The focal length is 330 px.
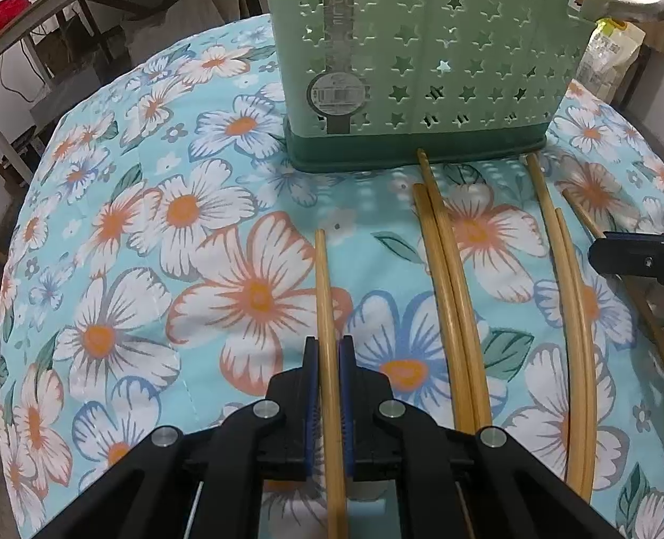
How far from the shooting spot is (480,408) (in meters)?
0.102

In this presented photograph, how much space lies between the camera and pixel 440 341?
0.391 feet

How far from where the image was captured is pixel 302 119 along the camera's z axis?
5.91 inches

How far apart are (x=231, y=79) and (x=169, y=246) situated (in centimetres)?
15.6

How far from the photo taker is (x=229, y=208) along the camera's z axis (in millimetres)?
149

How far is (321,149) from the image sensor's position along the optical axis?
0.540ft

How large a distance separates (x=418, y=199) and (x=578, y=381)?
0.113 metres

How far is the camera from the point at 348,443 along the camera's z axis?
7.3 cm

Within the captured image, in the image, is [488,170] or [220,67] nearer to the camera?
[488,170]

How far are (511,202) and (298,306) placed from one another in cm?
12.2

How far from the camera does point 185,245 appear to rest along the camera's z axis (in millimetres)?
138

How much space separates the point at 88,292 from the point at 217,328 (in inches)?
2.94

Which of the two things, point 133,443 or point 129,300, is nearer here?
point 133,443

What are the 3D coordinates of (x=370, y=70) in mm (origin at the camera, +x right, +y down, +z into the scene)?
(17, -87, 124)

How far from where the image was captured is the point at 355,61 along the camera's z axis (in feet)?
0.390

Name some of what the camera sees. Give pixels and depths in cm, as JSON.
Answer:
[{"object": "green star-punched utensil basket", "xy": [434, 61], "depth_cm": 12.0}, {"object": "flowered cloth", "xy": [141, 301], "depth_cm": 12.5}, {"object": "bamboo chopstick", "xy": [324, 291], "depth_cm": 12.9}]

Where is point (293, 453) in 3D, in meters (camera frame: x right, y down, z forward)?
(-0.009, 0.043, 0.068)

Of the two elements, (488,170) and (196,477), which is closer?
(196,477)
